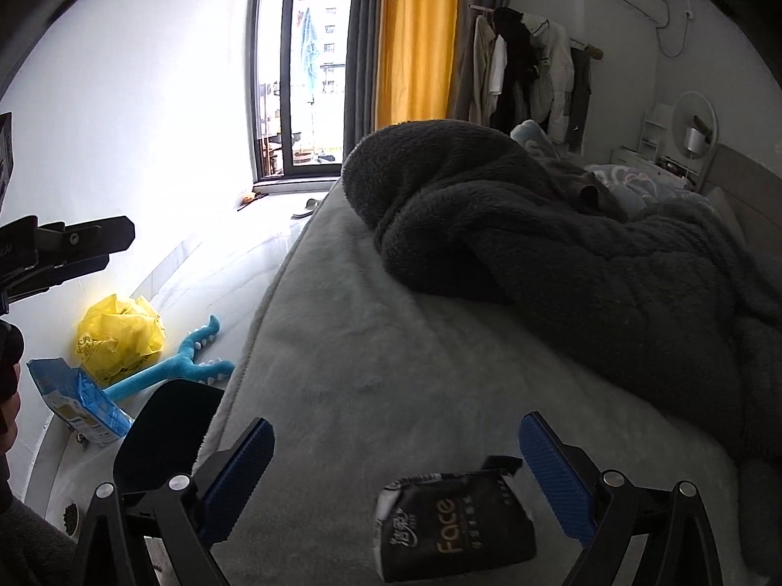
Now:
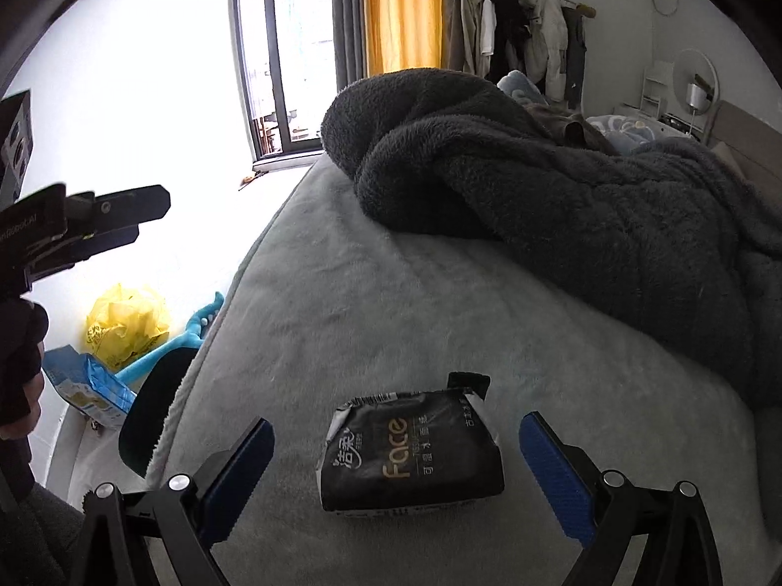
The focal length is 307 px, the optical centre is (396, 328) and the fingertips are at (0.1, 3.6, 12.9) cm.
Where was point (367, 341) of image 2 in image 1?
[401, 415]
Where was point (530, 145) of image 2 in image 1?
[556, 218]
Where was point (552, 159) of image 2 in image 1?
[574, 233]
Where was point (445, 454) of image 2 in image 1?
[489, 530]
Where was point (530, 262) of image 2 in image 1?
[544, 333]
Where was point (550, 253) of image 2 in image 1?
[567, 328]
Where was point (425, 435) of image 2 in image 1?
[470, 514]
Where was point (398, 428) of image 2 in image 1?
[446, 507]
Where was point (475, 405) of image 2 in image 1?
[511, 485]
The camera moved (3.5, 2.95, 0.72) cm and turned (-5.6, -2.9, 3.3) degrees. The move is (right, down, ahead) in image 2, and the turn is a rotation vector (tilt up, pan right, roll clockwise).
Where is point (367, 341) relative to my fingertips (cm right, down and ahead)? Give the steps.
Match in image 1: (401, 415)
Lens distortion: small
Corrected for the turn = (401, 415) rotated by (5.6, 2.9, -3.3) degrees = (420, 383)
Parallax in x = 420 - 367 = 53 px
Pixels from centre = 420 - 396 = 24 px
Depth = (focal length * move right - pixels from centre * move ahead) / parallax = (307 * 3.5 - 24 * 0.72) / 53 = (1074.5 - 17.28) / 53 = 1057.22 / 53 = 19.9 cm
Right of the camera = (x - centre x) * depth / focal length = (367 - 396) * 19.9 / 307 = -1.9 cm
Down from the camera = (y - centre y) * depth / focal length = (341 - 328) * 19.9 / 307 = 0.8 cm
Offset = (right, down, depth) - fingertips = (-1.9, 0.8, 19.9) - (0.1, 3.6, 12.9) = (-2.0, -2.8, 7.0) cm
Would closing now pinch that exact spot? no
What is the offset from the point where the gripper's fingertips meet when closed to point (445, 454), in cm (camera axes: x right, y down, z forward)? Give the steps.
Match in image 1: (489, 530)
Lens distortion: too large to triangulate
Estimated depth ≈ 11.0 cm
Right of the camera ≈ 1.9 cm
Down from the camera ≈ 4.8 cm
Offset = (right, down, depth) - fingertips = (1.9, 4.8, 11.0) - (0.1, 3.6, 12.9) = (1.8, 1.2, -1.9) cm
Would closing now pinch that exact spot? yes
